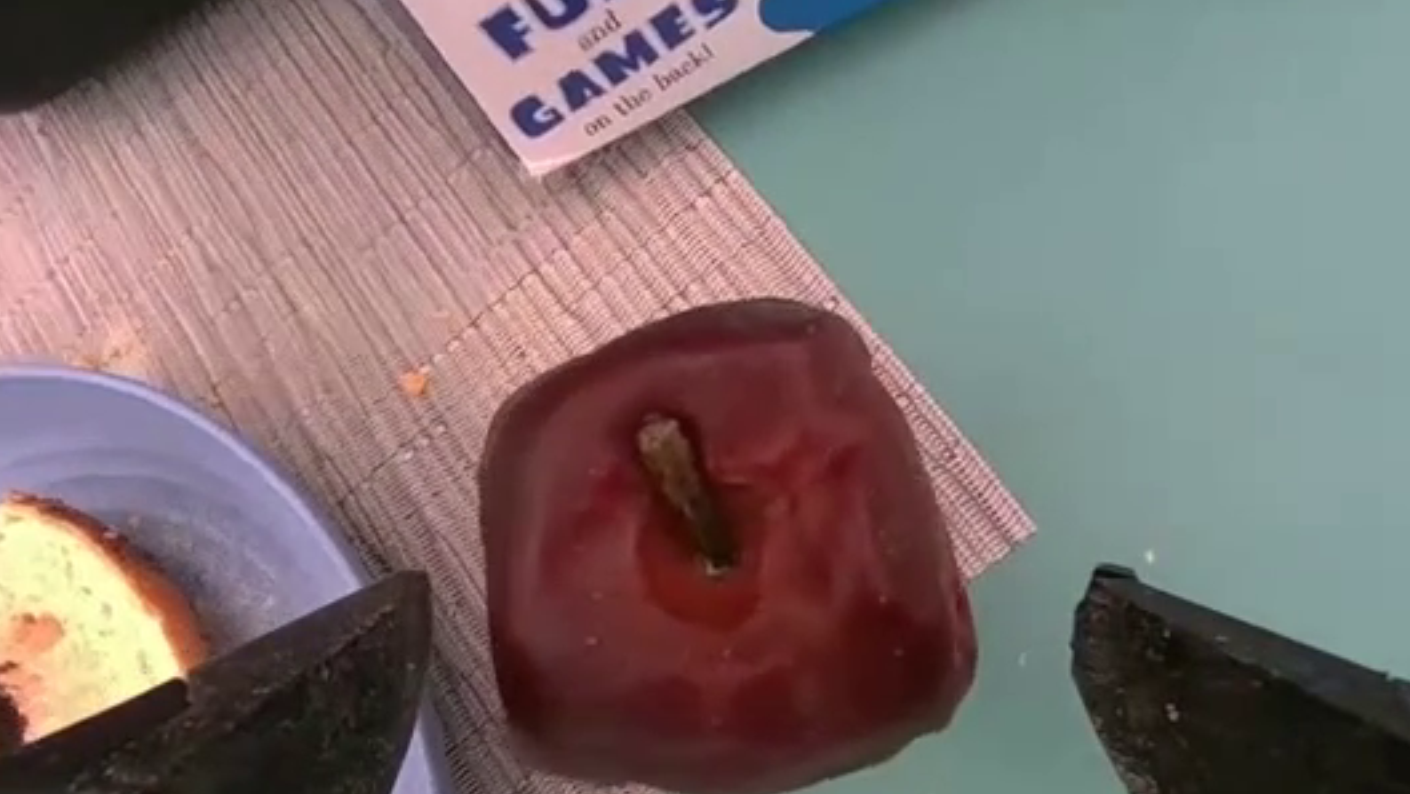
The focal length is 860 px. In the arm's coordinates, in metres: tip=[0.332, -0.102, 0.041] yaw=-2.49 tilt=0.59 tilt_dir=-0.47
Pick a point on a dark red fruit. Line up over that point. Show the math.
Dark red fruit: pixel (723, 547)
Where the gripper would land: (743, 601)
Offset right in the picture: about 0.002 m
Offset up in the picture: about 0.006 m
Picture right, in the arm's axes = (cos(yaw), sin(yaw)) = (cos(-2.49), sin(-2.49)) = (-0.795, -0.606)
Picture up, in the arm's axes = (-sin(yaw), cos(yaw)) = (0.606, -0.795)
Move = offset right * picture right + offset up * picture up = 0.002 * (-0.795, -0.606) + 0.006 * (0.606, -0.795) = (0.002, -0.006) m
Target = tip + move = (0.332, -0.102) + (0.002, -0.006) = (0.334, -0.108) m
Length of the move = sqrt(0.002^2 + (-0.006)^2) = 0.006 m
Lined up to begin with (within 0.02 m)? 0.006 < 0.02, so yes
